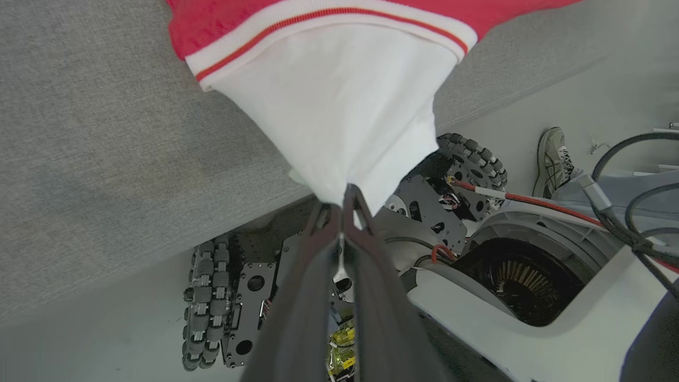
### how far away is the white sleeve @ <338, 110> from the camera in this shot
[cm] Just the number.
12.4

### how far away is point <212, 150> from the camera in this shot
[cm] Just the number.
19.3

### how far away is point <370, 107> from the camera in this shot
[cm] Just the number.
12.8

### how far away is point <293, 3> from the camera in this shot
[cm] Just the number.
12.7

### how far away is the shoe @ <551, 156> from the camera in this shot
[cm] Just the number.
105.2

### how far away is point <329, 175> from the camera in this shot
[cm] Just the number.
11.5

